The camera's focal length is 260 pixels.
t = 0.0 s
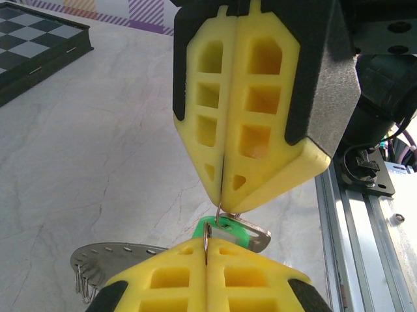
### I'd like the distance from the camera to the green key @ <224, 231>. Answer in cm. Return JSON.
{"estimate_cm": 10.0}

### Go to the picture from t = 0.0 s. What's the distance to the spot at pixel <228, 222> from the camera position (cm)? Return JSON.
{"estimate_cm": 10.1}

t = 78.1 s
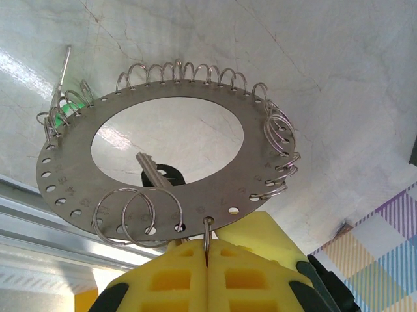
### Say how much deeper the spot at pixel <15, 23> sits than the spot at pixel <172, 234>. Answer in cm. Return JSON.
{"estimate_cm": 5.5}

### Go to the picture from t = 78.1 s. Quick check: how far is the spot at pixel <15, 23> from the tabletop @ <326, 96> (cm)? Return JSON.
{"estimate_cm": 29.8}

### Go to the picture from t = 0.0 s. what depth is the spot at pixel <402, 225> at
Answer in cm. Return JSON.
{"estimate_cm": 29.8}

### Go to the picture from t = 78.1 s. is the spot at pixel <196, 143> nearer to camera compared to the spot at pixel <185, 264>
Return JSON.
{"estimate": false}

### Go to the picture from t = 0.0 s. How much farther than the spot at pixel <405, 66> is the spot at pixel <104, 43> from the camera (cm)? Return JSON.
{"estimate_cm": 24.2}

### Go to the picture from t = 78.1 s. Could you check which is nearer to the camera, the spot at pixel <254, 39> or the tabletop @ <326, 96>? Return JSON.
{"estimate": "spot at pixel <254, 39>"}

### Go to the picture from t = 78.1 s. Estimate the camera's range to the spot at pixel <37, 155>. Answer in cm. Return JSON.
{"estimate_cm": 21.4}

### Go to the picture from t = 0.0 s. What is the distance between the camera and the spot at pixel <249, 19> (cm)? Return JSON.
{"estimate_cm": 6.9}

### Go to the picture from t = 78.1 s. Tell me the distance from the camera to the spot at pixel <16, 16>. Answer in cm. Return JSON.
{"estimate_cm": 15.4}

